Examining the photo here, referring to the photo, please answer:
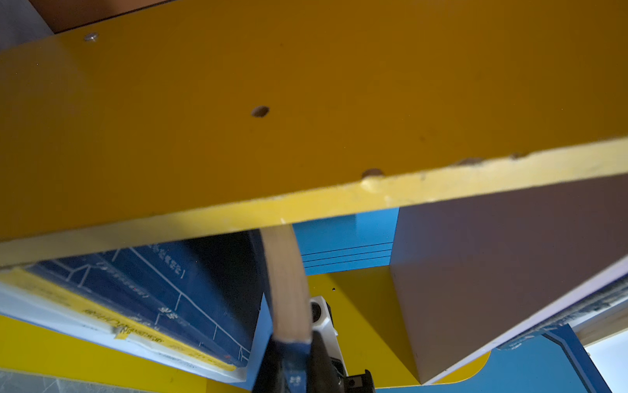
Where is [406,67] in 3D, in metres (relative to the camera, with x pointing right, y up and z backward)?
(0.030, 0.040, -0.090)

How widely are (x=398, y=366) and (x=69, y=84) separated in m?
0.54

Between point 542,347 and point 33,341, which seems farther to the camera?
point 542,347

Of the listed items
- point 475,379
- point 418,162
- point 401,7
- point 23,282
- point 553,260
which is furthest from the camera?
point 475,379

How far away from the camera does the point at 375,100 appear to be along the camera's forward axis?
0.08 meters

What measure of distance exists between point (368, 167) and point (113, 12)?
1.286 ft

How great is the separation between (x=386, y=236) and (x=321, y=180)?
0.68m

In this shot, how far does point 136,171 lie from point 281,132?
48 millimetres

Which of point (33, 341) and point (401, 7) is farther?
point (33, 341)

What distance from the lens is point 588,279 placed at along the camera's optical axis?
0.12 m

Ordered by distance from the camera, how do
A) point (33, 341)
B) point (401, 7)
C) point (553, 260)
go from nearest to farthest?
point (401, 7) → point (553, 260) → point (33, 341)

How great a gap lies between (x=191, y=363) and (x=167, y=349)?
0.135ft

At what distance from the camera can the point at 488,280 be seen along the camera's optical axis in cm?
20.3

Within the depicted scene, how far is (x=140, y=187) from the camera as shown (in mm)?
75

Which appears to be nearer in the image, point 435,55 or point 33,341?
point 435,55

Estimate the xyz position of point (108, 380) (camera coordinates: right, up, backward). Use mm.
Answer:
(-239, -199, -285)

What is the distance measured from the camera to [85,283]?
3.83 inches

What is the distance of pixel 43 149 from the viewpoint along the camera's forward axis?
0.10 meters

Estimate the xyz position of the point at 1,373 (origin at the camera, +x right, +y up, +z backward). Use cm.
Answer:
(-26.1, -13.9, -19.9)

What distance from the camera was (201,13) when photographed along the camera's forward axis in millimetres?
163

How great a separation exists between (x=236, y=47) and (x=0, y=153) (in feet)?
0.36

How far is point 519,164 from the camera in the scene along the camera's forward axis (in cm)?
6.5

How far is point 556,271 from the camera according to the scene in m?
0.14
